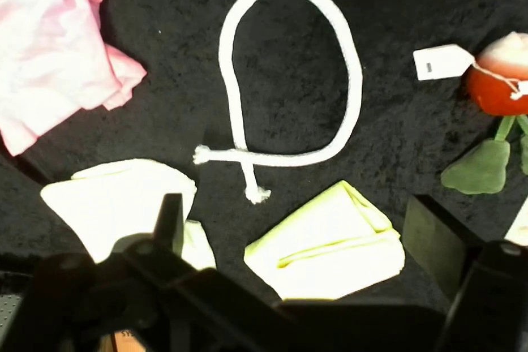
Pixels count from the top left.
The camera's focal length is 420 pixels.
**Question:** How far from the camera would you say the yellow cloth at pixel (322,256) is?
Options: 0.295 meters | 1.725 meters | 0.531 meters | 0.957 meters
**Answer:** 0.531 meters

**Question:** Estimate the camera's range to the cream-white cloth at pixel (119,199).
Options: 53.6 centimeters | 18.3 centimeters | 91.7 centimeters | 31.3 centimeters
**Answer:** 53.6 centimeters

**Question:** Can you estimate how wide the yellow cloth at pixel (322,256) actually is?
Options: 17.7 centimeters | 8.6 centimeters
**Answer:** 17.7 centimeters

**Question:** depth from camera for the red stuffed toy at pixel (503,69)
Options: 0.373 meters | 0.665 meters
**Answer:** 0.373 meters

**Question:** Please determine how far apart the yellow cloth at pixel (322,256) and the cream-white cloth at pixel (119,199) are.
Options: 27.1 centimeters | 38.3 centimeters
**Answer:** 27.1 centimeters

